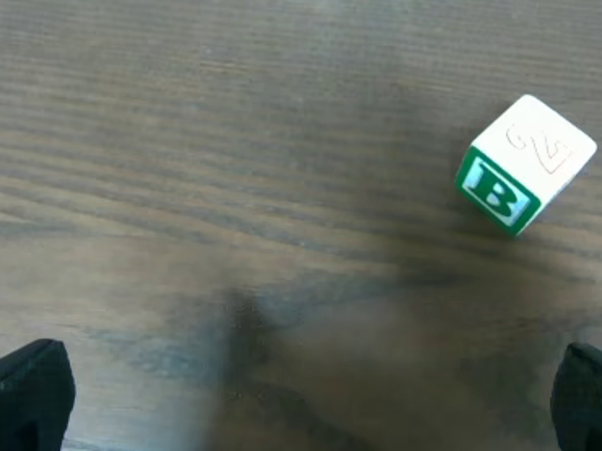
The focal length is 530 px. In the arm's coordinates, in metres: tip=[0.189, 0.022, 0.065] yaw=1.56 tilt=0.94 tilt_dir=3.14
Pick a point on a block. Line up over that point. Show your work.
Block: at (526, 157)
Spot straight below the gripper: (307, 410)
Offset right in the picture ≈ 0.070 m
Offset up in the picture ≈ 0.073 m
Picture right, in the arm's axes = (cos(yaw), sin(yaw)) = (cos(1.56), sin(1.56)) = (0.011, 1.000)
Picture up, in the arm's axes = (-sin(yaw), cos(yaw)) = (-1.000, 0.011)
Move = offset right × picture right + offset up × picture up = 0.070 × (0.011, 1.000) + 0.073 × (-1.000, 0.011) = (-0.072, 0.071) m
Target = tip + move = (0.189, 0.022) + (-0.072, 0.071) = (0.117, 0.093) m
Length of the move = √((-0.072)² + 0.071²) = 0.101 m
Lined up before the move (within 0.02 m)? 0.101 ≥ 0.02, so no
